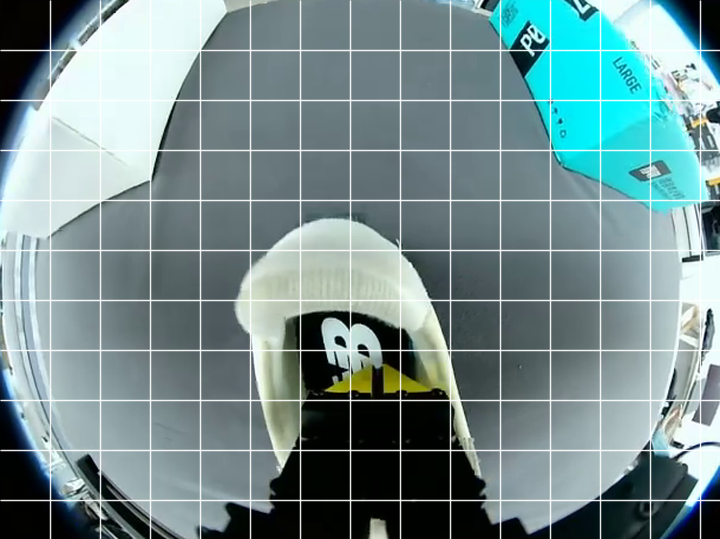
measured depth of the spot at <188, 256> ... 15.6 centimeters
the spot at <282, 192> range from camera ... 16.2 centimeters
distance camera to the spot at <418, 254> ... 16.4 centimeters
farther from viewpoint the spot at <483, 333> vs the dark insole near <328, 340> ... the spot at <483, 333>
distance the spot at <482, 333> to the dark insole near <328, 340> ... 11.7 centimeters
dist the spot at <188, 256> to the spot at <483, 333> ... 23.0 centimeters
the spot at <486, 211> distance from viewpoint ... 16.9 centimeters
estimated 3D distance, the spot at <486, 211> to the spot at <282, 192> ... 15.1 centimeters
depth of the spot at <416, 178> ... 16.7 centimeters
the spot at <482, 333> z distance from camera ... 16.4 centimeters
